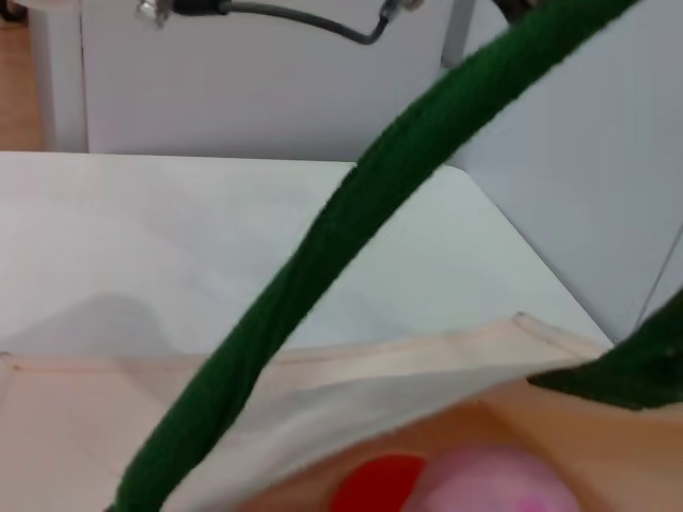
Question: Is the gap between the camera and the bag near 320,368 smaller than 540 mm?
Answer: Yes.

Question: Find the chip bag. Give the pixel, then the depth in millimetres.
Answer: No chip bag visible.

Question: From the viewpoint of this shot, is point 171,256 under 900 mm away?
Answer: Yes.

